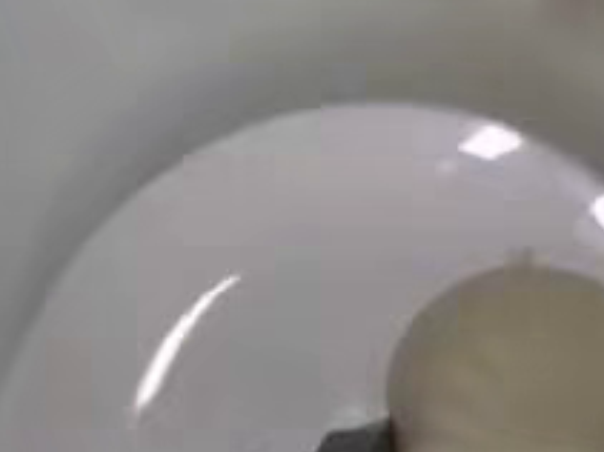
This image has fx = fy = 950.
The depth of the spot at <27, 333> is 16.8 inches.
The depth of the spot at <324, 138> is 16.2 inches.
Relative to the camera, the plate at pixel <135, 413> sits at a depth of 16.4 inches.
Measured from the camera, the spot at <98, 110> is 17.1 inches away.
From where the picture was taken, the spot at <241, 290> is about 16.6 inches away.
From where the picture was taken, the spot at <562, 133> is about 17.2 inches away.
As far as I can tell, the spot at <559, 190> is 16.3 inches from the camera.
The camera is separated from the spot at <364, 61> by 17.2 inches.
